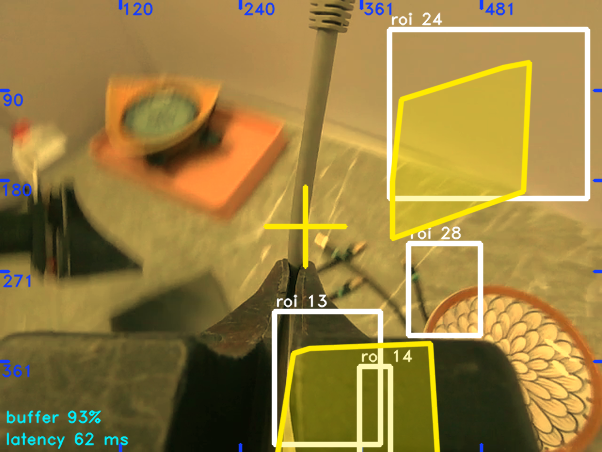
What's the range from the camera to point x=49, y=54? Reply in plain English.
Approximately 28.2 inches.
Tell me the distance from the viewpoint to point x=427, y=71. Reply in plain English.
Around 21.9 inches.
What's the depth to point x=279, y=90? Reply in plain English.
Depth: 29.9 inches.
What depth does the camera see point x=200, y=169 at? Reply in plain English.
Estimated at 27.7 inches.
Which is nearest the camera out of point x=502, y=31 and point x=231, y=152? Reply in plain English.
Looks like point x=502, y=31.
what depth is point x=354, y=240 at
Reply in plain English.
Point x=354, y=240 sits about 23.7 inches away.
